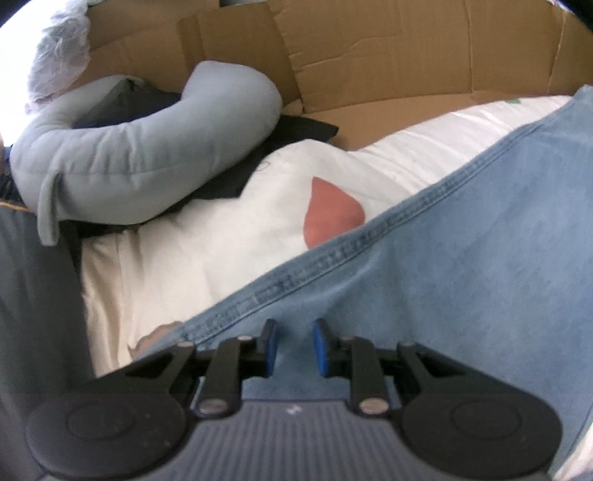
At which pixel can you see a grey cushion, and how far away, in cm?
[122, 163], 16.7 cm

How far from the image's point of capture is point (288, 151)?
0.215 metres

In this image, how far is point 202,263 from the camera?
0.630 feet

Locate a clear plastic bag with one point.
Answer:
(59, 63)

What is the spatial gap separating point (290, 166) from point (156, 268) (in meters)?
0.134

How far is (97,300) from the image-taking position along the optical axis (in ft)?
0.618

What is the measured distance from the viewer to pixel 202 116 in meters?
0.196

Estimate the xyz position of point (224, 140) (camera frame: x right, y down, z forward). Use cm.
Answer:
(-6.4, -10.1, 21.5)

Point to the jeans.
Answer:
[463,259]

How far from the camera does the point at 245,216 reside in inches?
7.76

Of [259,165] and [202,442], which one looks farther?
[259,165]

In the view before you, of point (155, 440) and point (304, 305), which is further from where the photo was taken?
point (304, 305)

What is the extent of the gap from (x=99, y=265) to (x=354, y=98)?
0.421 metres

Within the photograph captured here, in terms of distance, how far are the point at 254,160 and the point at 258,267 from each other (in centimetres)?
9.9

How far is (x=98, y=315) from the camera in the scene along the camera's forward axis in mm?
186

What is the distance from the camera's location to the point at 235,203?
0.666 feet

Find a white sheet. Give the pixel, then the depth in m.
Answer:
[229,237], 0.194 m

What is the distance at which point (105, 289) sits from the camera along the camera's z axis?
195 millimetres

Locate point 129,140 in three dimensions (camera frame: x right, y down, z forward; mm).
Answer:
(-128, -88, 165)

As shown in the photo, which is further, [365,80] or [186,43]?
[365,80]

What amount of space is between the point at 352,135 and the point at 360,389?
1.084 ft
